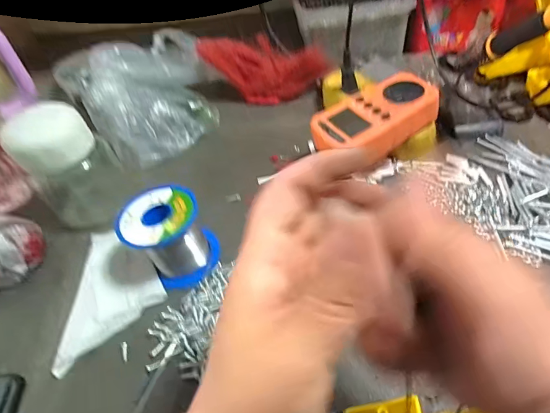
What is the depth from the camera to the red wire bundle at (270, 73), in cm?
51.1
